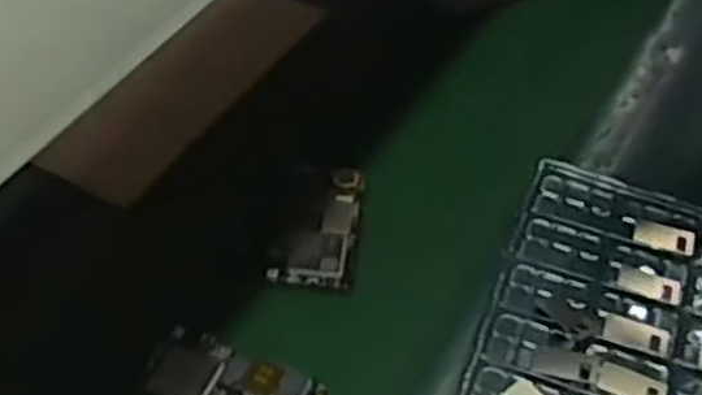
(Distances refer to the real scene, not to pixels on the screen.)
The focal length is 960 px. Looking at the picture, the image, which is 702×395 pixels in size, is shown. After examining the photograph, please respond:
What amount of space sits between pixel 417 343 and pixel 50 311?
0.255m

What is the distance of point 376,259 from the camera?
737 millimetres

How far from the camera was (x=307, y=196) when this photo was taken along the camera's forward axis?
74.3cm

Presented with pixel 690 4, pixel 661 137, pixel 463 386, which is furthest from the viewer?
pixel 661 137

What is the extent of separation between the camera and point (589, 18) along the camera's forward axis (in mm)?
959

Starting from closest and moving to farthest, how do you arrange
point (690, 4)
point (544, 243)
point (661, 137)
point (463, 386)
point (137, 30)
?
point (137, 30), point (463, 386), point (544, 243), point (690, 4), point (661, 137)

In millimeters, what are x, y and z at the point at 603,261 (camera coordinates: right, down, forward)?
(186, 48, 708)

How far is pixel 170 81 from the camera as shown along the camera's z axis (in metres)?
0.840

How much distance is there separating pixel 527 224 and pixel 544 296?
63mm

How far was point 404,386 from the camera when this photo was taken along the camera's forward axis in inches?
25.17

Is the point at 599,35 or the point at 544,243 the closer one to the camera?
the point at 544,243

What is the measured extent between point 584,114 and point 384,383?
16.71 inches

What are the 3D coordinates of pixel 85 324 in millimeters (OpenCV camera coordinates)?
(-181, 86, 644)

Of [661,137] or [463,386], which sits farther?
[661,137]

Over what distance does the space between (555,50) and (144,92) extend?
0.425 m

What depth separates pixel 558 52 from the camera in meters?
0.992

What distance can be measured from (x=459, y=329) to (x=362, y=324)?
6.9cm

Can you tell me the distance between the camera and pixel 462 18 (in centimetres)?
93.8

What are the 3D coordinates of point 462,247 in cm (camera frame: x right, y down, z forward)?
(9.0, 4.1, 78.0)

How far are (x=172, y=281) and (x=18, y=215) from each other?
4.54 inches

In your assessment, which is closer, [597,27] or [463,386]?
[463,386]

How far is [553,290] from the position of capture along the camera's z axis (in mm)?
689

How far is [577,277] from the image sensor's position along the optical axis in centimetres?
69.7
